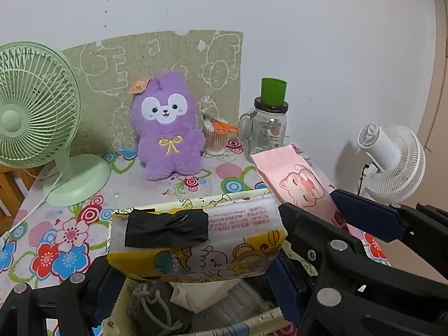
1. Between the yellow cartoon tissue pack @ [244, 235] and the green fan, which has the larger pixel column number, counting from the image's left edge: the yellow cartoon tissue pack or the green fan?
The yellow cartoon tissue pack.
2. For someone standing opposite the camera and facing it, is the green fan to their right or left of the yellow cartoon tissue pack?
Right.
3. If this image were a map with north pointing up, which of the plush or the yellow cartoon tissue pack would lie further north?
The plush.
4. If a grasp were aimed at the exact centre of this view, on which side of the gripper would the cream cartoon fabric basket @ [117, 326] be, left or right?
Left.
5. Is the cream cartoon fabric basket @ [117, 326] less or more of a hazard to an arm working on the right side of the view than to one on the left?
Less.
6. Is `depth(the plush) - depth(the green fan)` positive or negative?
Positive.
